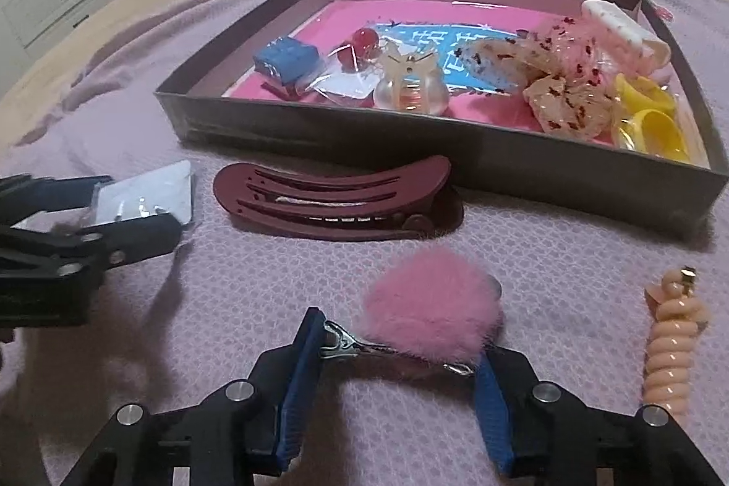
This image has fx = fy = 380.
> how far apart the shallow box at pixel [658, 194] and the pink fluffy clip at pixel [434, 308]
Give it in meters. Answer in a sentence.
A straight line from the shallow box at pixel [658, 194] to the pink fluffy clip at pixel [434, 308] would be 0.102 m long.
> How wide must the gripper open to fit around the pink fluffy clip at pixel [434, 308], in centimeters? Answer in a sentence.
The pink fluffy clip at pixel [434, 308] is roughly 3.8 cm across.
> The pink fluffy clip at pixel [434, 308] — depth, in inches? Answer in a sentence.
The pink fluffy clip at pixel [434, 308] sits 4.1 in from the camera.
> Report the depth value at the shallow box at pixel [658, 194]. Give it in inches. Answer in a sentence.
Looking through the camera, the shallow box at pixel [658, 194] is about 4.9 in away.
